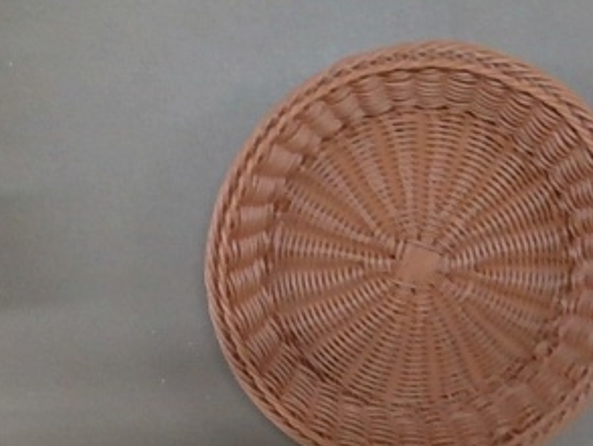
- does the surface at (x=417, y=203) exceed 39 centimeters in distance from the camera
True or false?
- true
- What's the z-distance of the surface at (x=65, y=138) from the camera?
- ~58.6 centimeters
- The surface at (x=355, y=23) — depth?
- ~57.5 centimeters
- Depth estimate for the surface at (x=498, y=55), please.
- ~51.4 centimeters
- Any idea how far the surface at (x=55, y=39) is from the surface at (x=498, y=55)?
- ~30.9 centimeters
- Work out how far the surface at (x=517, y=315) is from the surface at (x=65, y=138).
- ~35.3 centimeters
